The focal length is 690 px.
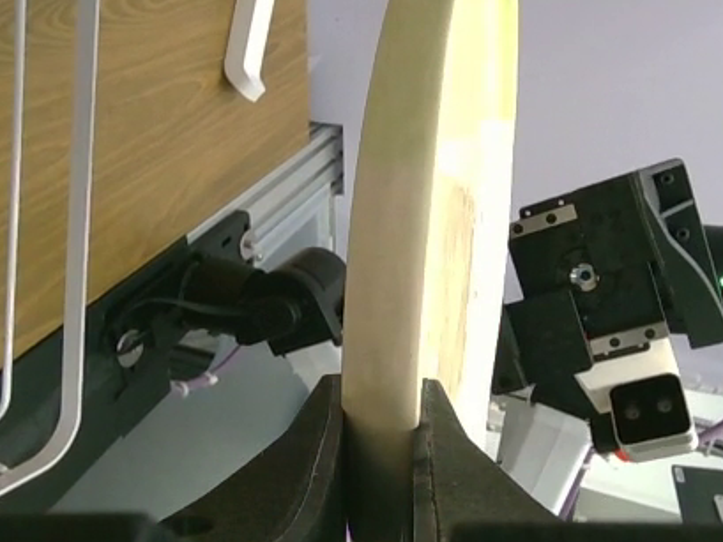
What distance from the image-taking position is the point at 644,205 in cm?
32.3

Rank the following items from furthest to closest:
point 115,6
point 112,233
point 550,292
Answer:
point 112,233 > point 115,6 > point 550,292

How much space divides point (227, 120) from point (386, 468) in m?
0.56

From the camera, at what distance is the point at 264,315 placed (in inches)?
21.40

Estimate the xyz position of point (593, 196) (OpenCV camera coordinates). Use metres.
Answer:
(0.129, -0.041, 0.377)

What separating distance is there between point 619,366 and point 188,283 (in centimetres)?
35.7

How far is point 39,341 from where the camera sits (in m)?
0.47

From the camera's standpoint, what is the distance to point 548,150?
75.9 cm

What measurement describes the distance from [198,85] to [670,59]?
1.464 feet

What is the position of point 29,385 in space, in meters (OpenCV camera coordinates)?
(-0.218, 0.076, 0.467)

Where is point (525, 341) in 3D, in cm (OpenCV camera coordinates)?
(9.7, 4.2, 40.1)

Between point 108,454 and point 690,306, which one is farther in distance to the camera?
point 108,454

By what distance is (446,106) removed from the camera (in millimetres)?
110

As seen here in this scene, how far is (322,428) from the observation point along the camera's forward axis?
0.350ft

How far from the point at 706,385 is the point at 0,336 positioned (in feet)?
2.56

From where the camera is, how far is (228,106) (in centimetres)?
62.6

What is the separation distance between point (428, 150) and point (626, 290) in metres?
0.31

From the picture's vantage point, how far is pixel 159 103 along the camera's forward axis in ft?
1.75

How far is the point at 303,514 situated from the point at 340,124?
79.4 cm

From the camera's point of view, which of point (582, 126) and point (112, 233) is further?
point (582, 126)

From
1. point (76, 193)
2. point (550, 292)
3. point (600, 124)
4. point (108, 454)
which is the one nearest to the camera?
point (76, 193)

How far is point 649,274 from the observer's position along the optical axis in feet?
1.23

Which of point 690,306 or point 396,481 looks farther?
point 690,306
